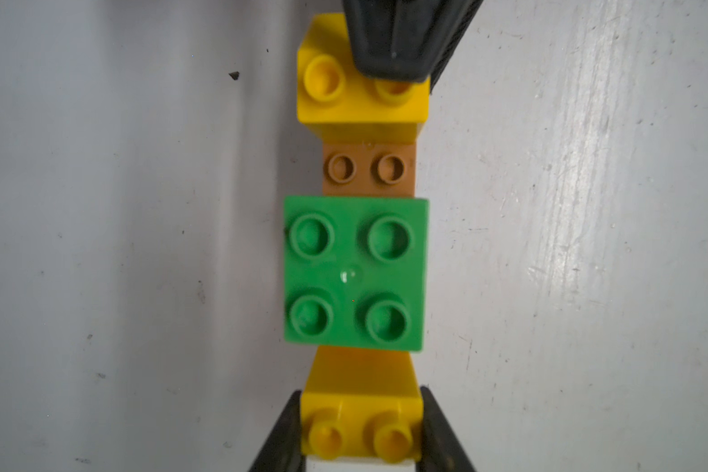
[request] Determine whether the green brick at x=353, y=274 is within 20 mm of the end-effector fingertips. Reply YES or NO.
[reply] NO.
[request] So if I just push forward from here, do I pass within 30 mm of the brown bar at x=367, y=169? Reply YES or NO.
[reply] NO.
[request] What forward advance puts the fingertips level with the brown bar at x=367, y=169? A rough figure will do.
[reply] 23 mm.
